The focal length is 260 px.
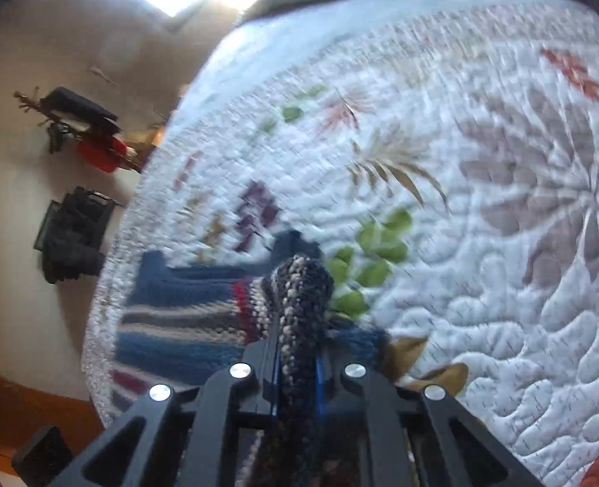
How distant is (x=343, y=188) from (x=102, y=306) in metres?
0.632

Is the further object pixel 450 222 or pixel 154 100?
pixel 154 100

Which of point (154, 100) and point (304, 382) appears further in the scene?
point (154, 100)

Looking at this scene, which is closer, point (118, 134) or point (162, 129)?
point (118, 134)

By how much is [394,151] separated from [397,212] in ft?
0.202

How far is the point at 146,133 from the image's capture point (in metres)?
2.061

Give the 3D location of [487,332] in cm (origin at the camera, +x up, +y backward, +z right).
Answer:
(-4.5, -10.4, 9.9)

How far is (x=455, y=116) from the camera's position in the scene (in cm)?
16.9

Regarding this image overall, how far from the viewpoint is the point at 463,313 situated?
117 mm

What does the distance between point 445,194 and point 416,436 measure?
0.143 meters

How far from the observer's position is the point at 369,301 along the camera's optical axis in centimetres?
15.0

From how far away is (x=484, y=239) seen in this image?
122mm

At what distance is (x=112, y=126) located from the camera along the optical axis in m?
1.461

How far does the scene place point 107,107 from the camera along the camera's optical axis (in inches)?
66.78

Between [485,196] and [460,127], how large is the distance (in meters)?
0.072

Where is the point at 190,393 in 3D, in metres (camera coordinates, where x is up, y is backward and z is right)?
(-0.048, -0.068, -0.035)

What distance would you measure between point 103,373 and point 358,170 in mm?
596

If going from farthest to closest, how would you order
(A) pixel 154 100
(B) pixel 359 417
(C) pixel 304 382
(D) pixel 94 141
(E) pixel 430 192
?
(A) pixel 154 100, (D) pixel 94 141, (E) pixel 430 192, (C) pixel 304 382, (B) pixel 359 417

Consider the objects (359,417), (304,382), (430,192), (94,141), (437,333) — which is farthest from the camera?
(94,141)

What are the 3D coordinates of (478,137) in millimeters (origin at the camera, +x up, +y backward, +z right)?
(82, -149, 134)

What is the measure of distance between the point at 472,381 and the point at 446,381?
0.049 ft

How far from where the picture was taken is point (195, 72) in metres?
1.781

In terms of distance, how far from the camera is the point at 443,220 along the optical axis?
143mm
